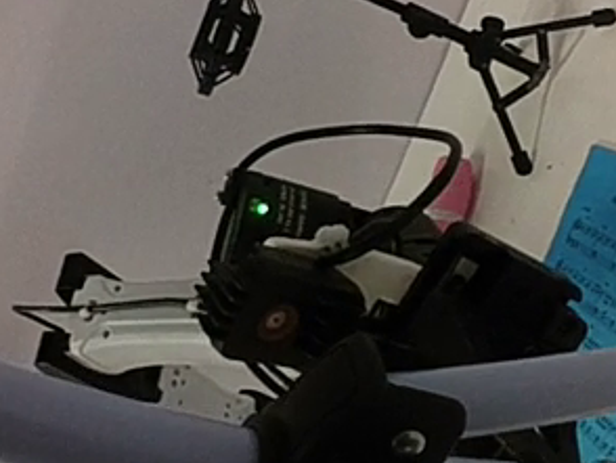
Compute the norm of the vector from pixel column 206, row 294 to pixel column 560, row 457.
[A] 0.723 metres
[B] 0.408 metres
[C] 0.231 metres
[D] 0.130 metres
D
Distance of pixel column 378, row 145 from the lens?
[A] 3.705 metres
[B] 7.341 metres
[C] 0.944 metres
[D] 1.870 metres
C
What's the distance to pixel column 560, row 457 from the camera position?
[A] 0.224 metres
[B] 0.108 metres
A
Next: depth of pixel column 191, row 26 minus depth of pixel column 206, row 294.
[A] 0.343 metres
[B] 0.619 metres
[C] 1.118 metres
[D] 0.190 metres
B
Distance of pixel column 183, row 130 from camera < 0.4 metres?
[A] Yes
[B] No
B
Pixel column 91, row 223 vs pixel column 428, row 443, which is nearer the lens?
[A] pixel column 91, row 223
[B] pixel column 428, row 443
B
